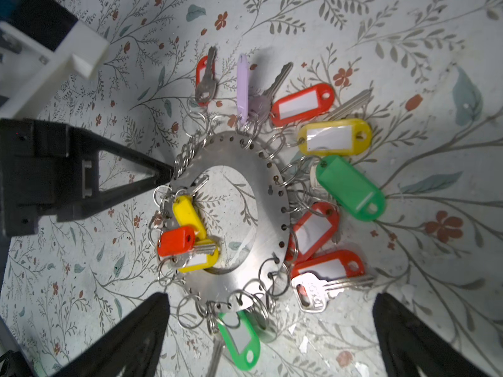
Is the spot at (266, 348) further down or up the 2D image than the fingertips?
down
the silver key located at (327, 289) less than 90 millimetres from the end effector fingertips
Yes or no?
yes
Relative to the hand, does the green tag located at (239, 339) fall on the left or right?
left
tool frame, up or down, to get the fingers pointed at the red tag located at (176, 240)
down
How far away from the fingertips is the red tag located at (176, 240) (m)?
0.127
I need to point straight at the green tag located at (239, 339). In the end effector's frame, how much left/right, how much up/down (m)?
0.024 left, 0.089 down
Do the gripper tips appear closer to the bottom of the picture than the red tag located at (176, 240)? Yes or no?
yes
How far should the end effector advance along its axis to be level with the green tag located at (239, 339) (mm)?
35
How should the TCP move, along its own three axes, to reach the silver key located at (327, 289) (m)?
0.038 right, 0.033 down, 0.033 forward
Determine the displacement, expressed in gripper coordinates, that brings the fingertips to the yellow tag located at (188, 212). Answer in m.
0.074 left, 0.022 down, 0.101 forward
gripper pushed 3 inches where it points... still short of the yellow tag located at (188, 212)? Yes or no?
yes
